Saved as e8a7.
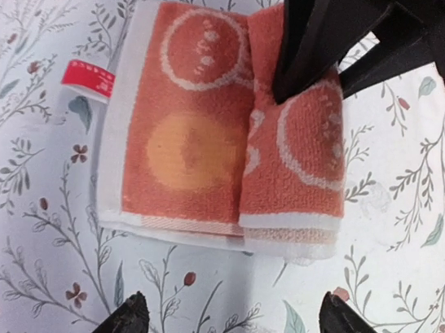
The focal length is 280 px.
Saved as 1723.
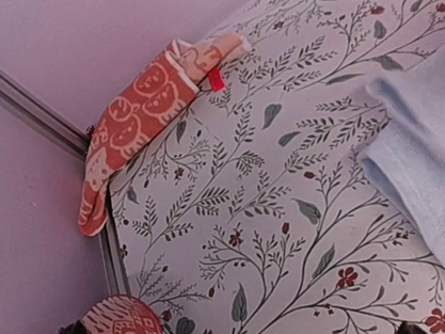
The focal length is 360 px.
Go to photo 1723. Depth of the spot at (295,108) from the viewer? 35.1 cm.
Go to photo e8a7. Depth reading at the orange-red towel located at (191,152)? 13.5 cm.
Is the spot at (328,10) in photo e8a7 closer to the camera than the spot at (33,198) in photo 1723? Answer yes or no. Yes.
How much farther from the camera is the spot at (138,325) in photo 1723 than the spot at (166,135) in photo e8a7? 10.8 cm.
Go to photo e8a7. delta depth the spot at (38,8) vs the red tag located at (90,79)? 5.4 cm.
